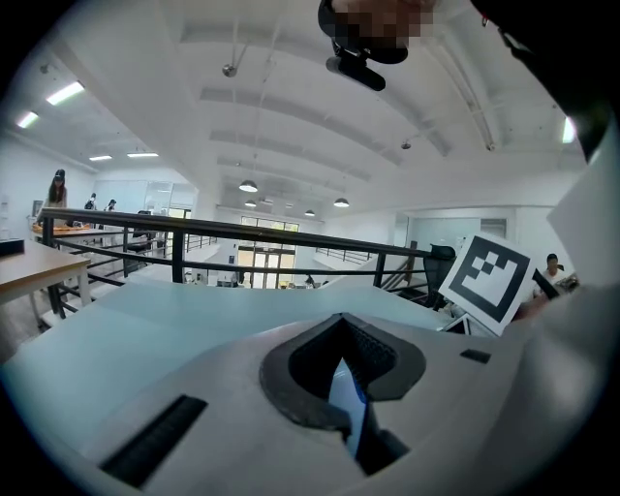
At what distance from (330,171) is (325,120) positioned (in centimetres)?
222.5

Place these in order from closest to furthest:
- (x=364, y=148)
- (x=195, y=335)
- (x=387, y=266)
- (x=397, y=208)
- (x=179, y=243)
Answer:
(x=195, y=335), (x=179, y=243), (x=387, y=266), (x=364, y=148), (x=397, y=208)

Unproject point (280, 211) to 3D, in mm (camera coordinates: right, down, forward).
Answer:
(-1233, -1416, 6700)

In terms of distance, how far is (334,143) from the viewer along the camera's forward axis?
3697mm

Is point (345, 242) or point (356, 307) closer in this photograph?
point (356, 307)

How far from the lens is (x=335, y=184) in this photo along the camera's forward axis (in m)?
5.908

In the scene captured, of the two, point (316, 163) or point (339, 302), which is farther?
point (316, 163)

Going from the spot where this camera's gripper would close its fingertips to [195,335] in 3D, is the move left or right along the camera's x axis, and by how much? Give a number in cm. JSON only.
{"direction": "left", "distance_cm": 25.9}

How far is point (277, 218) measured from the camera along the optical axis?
6.728 metres

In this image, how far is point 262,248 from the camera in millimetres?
6450

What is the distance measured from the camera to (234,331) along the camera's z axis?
0.988 feet

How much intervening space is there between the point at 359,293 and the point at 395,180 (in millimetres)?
5197

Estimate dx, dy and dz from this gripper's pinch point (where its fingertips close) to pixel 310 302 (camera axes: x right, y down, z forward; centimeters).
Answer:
(0.7, 18.8, 43.4)

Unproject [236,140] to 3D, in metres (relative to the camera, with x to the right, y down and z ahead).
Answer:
(-2.093, -3.031, 3.593)

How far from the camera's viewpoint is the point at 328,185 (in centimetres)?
582.5

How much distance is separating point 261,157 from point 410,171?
503.9 centimetres

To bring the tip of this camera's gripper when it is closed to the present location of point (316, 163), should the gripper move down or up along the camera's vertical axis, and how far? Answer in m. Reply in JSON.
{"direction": "up", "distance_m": 2.667}

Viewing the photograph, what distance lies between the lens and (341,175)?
5.198m

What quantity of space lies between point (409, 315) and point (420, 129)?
3.788 metres

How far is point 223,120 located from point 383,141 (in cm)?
433.0

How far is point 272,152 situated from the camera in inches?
165.14

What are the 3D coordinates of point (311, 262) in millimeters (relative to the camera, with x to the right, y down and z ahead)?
(236, 992, 6936)

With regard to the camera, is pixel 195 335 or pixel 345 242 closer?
pixel 195 335

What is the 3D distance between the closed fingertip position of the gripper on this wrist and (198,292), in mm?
558

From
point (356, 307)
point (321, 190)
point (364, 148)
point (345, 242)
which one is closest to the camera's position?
point (356, 307)

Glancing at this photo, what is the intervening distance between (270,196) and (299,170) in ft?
6.156

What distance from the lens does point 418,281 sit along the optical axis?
3.802m
